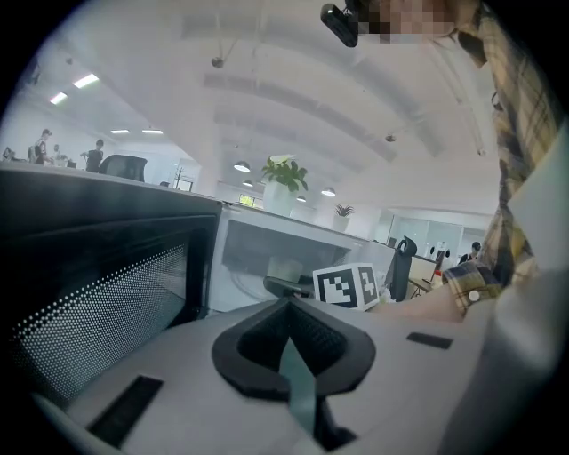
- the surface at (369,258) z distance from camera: 11.5 inches.
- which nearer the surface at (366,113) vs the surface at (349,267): The surface at (349,267).
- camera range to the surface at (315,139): 133.7 inches.
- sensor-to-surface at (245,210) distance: 9.2 inches.
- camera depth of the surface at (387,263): 11.6 inches.
